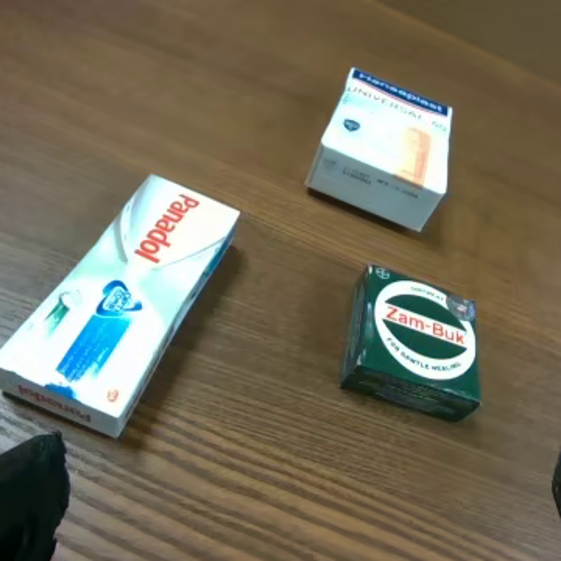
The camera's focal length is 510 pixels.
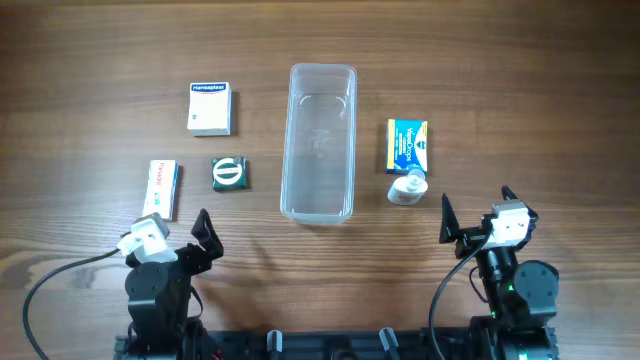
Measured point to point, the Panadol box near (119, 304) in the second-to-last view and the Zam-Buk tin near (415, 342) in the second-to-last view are 132 millimeters apart.
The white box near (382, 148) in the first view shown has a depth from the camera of 300 millimeters.
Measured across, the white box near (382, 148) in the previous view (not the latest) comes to 78 millimeters.
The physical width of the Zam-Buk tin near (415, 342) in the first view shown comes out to 63 millimeters.
